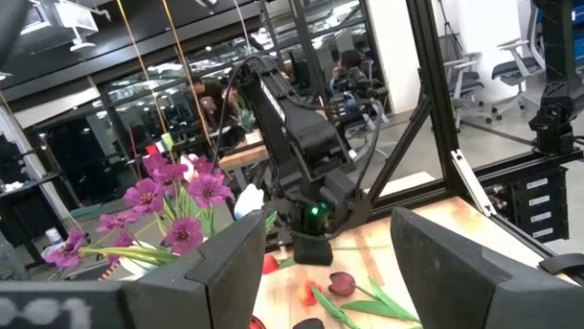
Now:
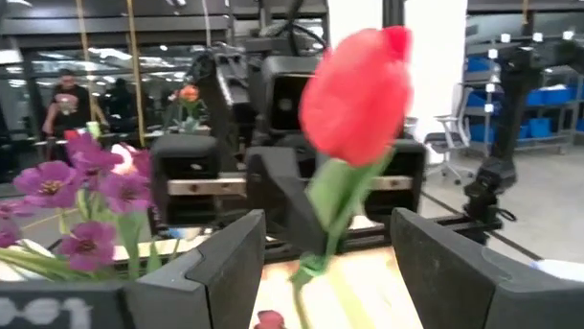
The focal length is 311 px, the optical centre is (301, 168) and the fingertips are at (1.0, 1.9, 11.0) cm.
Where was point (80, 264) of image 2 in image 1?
[180, 249]
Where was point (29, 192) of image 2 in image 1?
[134, 204]
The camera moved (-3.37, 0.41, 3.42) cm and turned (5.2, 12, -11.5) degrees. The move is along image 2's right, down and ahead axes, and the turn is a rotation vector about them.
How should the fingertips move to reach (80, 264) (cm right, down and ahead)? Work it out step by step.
In image 1: (180, 249)
Lens distortion: small, but the parallax is too slight for a reliable depth
Estimated depth ≈ 20.7 cm
Right of the camera ≈ -14.9 cm
Down from the camera ≈ 6.4 cm
From the fingertips = (right, down, depth) − fingertips = (-14.9, 6.4, 20.7) − (1.0, 1.9, 11.0) = (-15.9, 4.5, 9.7) cm
Would the fingertips close on that exact spot? no
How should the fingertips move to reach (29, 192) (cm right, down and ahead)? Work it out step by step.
In image 1: (134, 204)
Lens distortion: small
Corrected for the turn = (134, 204) rotated by (-5.2, -12, 11.5) degrees = (28, 194)
Parallax in y = 194 − 192 = 2 px, too small to triangulate
Estimated depth ≈ 19.2 cm
Right of the camera ≈ -17.1 cm
Down from the camera ≈ 1.5 cm
From the fingertips = (right, down, depth) − fingertips = (-17.1, 1.5, 19.2) − (1.0, 1.9, 11.0) = (-18.1, -0.4, 8.2) cm
Would the fingertips close on that exact spot? no
